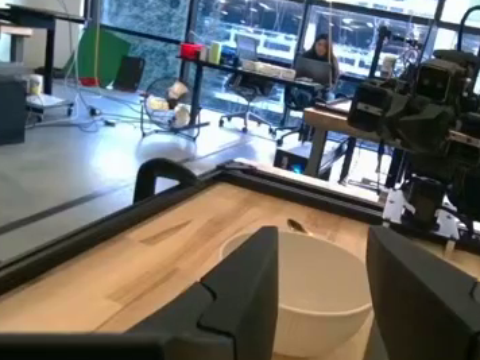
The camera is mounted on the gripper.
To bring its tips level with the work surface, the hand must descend 8.6 inches.
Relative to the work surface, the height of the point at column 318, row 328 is 1.9 inches.
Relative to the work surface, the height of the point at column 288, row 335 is 1.5 inches.
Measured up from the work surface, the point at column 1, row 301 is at 0.0 inches.
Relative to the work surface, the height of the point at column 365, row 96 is 8.5 inches.
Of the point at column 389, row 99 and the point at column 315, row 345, the point at column 315, row 345 is lower.
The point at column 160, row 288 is 0.0 inches above the work surface.
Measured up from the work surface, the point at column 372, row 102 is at 8.3 inches.
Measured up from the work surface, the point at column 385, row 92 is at 8.9 inches.
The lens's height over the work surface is 10.4 inches.
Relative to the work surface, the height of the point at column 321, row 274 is 1.5 inches.
